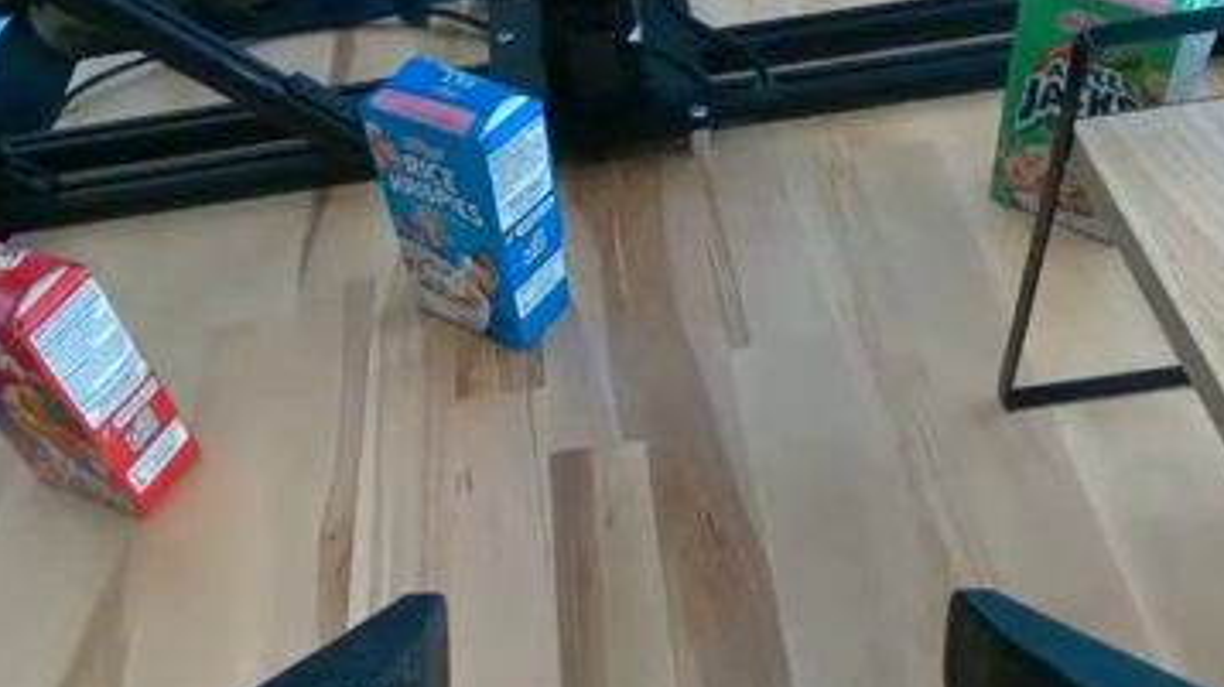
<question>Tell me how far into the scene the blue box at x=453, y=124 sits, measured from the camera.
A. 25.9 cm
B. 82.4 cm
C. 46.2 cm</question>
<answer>C</answer>
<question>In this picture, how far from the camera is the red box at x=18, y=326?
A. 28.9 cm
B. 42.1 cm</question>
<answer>B</answer>
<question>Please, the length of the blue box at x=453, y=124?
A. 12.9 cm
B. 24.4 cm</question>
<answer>A</answer>
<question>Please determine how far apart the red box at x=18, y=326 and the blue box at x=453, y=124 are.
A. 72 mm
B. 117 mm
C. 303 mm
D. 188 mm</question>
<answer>D</answer>
